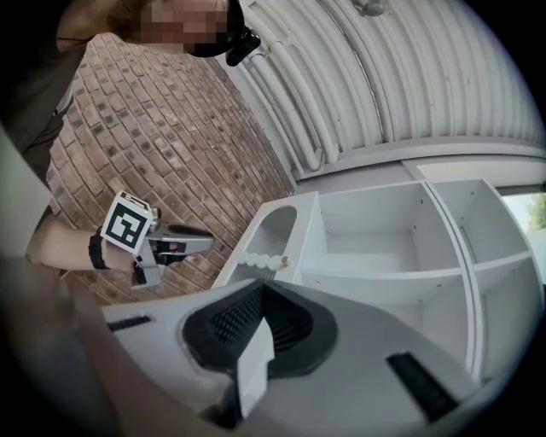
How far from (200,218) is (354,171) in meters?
1.325

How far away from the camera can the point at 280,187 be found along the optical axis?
1086 mm

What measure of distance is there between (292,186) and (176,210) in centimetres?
105.5

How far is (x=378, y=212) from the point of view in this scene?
1.400 ft

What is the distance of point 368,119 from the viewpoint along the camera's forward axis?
0.832m

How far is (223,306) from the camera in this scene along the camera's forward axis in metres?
0.064

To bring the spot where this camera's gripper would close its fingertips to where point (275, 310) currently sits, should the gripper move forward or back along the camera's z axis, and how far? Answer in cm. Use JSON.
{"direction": "back", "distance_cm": 2.1}

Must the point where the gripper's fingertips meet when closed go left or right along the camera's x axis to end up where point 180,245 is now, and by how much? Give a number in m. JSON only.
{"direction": "left", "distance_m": 0.145}

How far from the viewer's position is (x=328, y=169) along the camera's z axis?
3.787ft

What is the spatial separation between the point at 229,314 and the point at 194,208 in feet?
1.806

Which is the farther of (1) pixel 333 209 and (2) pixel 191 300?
(1) pixel 333 209

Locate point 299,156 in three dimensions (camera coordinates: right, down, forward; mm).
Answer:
(351, -693, 1354)

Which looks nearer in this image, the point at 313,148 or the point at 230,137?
the point at 230,137

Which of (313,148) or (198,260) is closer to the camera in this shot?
(198,260)

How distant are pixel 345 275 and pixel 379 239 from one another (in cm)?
38.2

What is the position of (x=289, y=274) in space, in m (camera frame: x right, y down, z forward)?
(0.056, 0.151, 0.326)

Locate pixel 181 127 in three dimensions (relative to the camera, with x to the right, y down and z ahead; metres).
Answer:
(-0.406, -0.420, 0.458)

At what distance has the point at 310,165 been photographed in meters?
0.996

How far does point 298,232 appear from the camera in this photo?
41.3cm

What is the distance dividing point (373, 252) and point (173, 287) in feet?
2.712

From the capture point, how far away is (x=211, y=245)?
24.2cm

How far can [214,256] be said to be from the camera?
0.571 metres

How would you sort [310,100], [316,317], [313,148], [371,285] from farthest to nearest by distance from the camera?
1. [313,148]
2. [310,100]
3. [371,285]
4. [316,317]

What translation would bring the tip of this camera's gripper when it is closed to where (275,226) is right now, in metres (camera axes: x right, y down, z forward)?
(0.037, -0.012, 0.500)

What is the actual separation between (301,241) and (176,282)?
506 millimetres

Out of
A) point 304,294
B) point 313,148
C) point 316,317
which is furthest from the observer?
point 313,148

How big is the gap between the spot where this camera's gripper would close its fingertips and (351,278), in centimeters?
24.8
